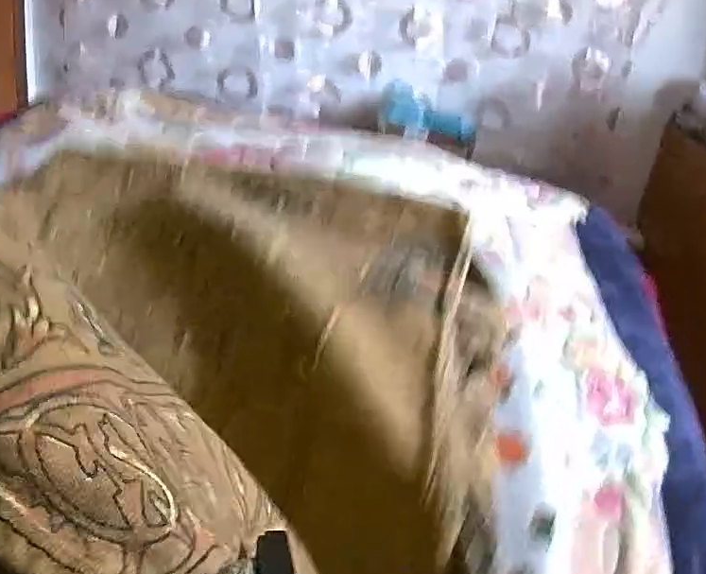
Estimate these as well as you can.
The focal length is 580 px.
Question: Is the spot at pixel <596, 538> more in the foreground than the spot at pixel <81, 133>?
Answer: Yep

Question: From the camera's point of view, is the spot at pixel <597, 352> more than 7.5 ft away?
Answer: Nope

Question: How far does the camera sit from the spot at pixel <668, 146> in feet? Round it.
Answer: About 6 ft from the camera.

